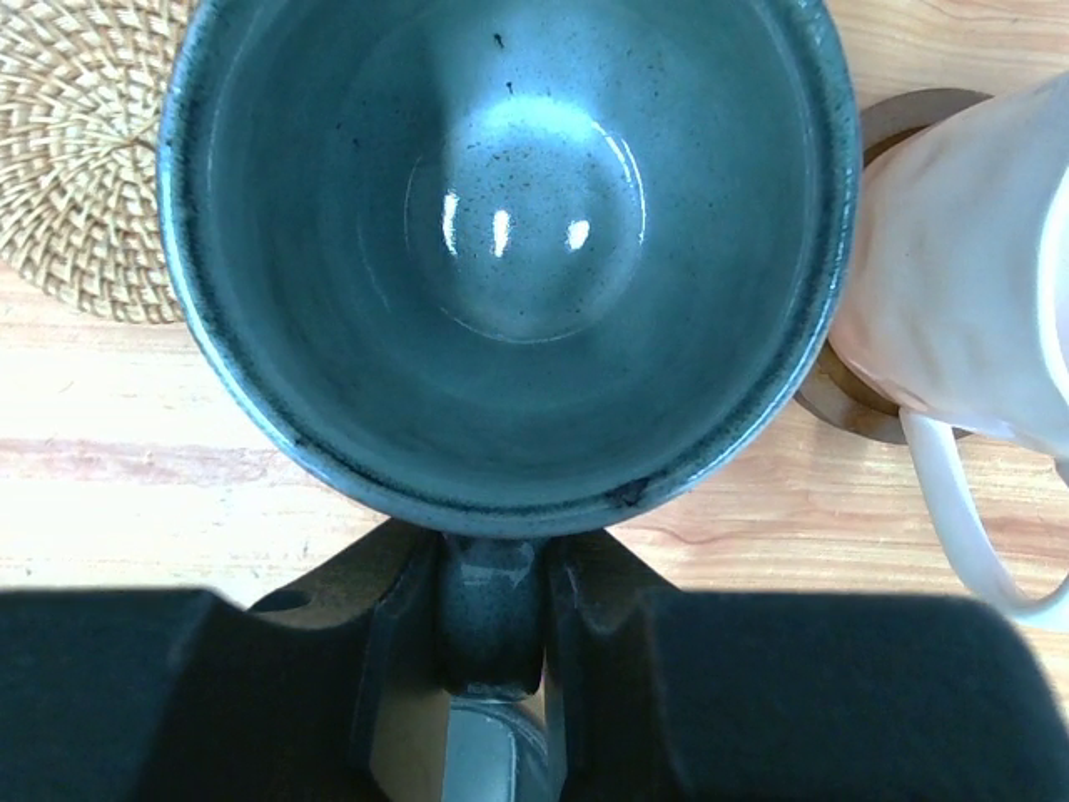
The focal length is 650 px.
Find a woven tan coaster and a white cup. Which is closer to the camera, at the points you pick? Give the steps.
Woven tan coaster: pixel (84, 62), depth: about 17.5 cm
White cup: pixel (952, 324), depth: about 13.5 cm
Compare the depths: 13.5 < 17.5
Closer to the camera: white cup
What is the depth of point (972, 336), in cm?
13.1
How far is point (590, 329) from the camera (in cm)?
11.9
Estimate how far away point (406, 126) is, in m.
0.111
